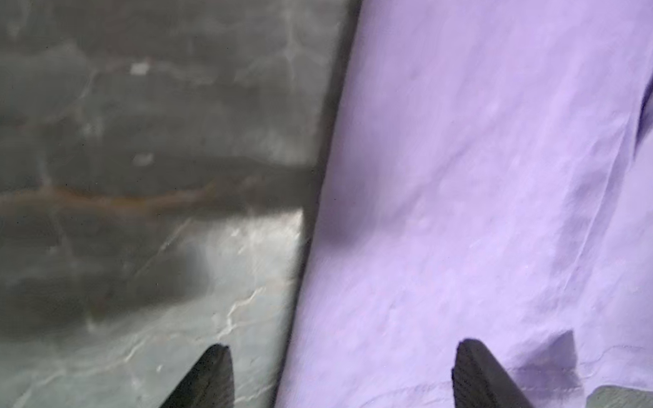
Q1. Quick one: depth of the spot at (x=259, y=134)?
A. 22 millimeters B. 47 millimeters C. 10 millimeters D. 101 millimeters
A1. D. 101 millimeters

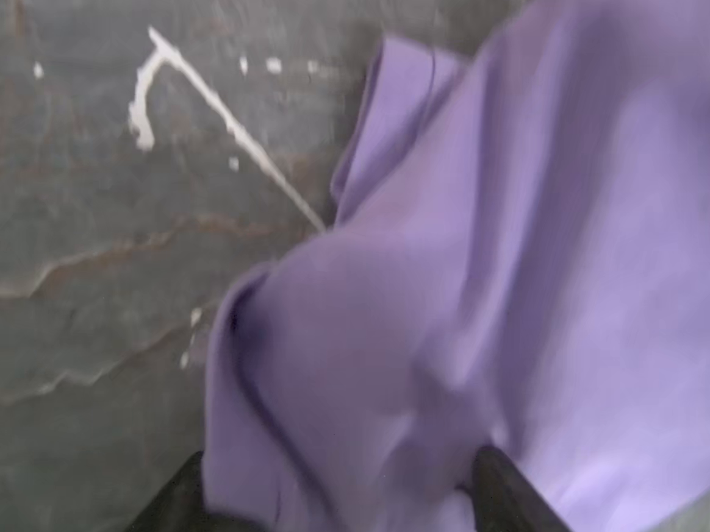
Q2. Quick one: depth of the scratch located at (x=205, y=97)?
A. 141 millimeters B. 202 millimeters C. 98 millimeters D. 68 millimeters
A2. C. 98 millimeters

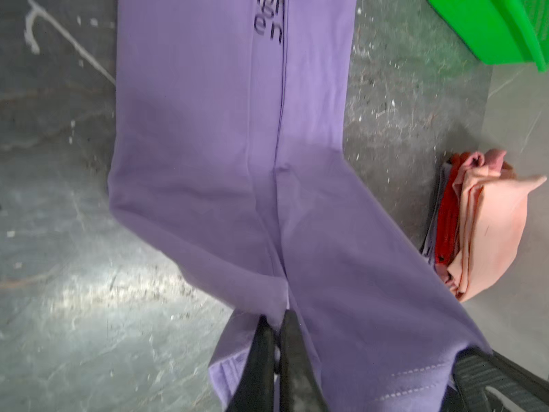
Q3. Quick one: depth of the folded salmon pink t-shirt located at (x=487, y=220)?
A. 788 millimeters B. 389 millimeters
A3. B. 389 millimeters

